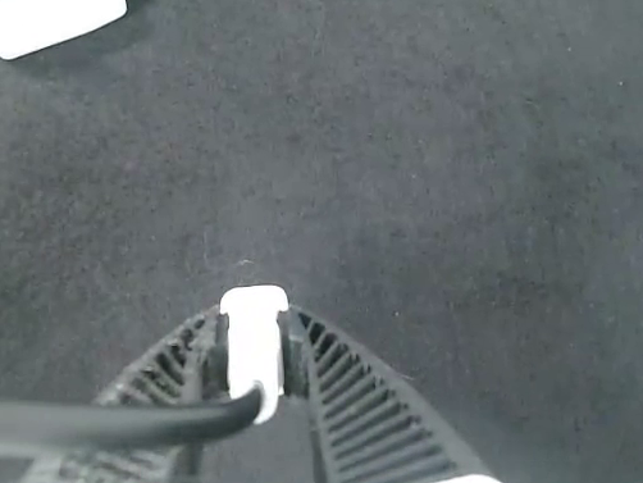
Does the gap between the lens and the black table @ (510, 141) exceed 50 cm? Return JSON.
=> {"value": false}
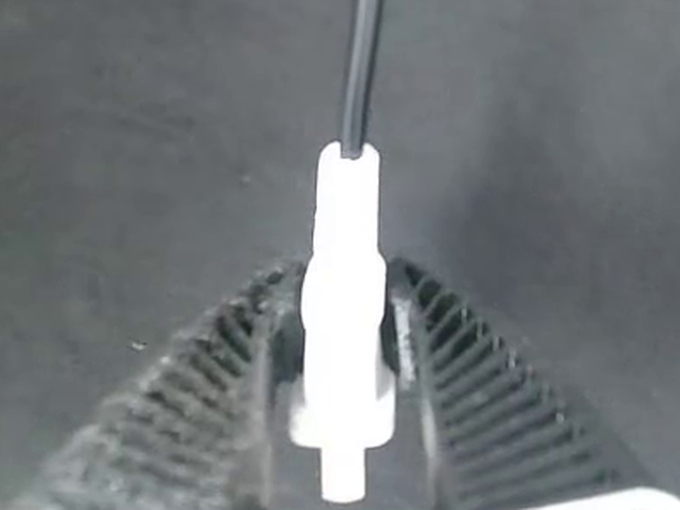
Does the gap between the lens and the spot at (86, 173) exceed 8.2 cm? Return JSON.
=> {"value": true}
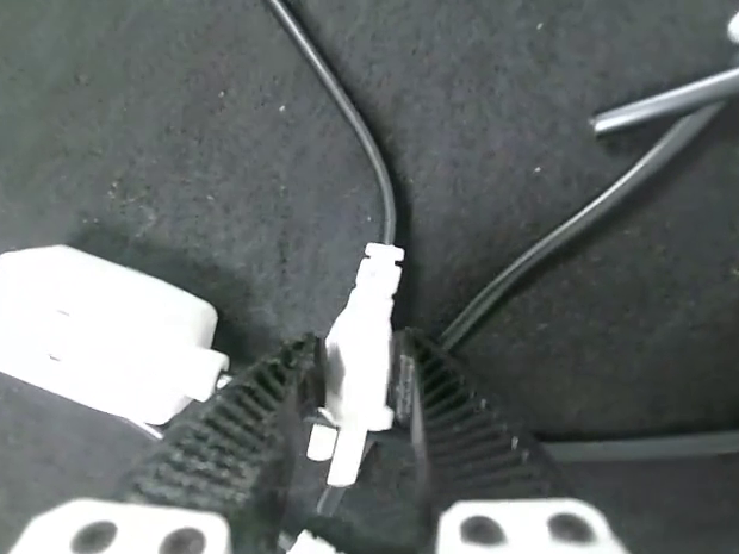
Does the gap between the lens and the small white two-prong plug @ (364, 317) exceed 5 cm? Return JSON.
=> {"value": true}
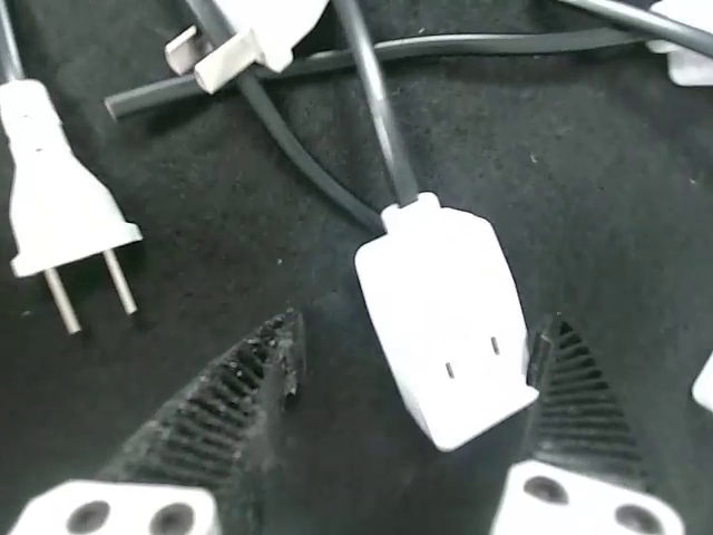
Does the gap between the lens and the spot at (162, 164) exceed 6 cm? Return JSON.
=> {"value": true}
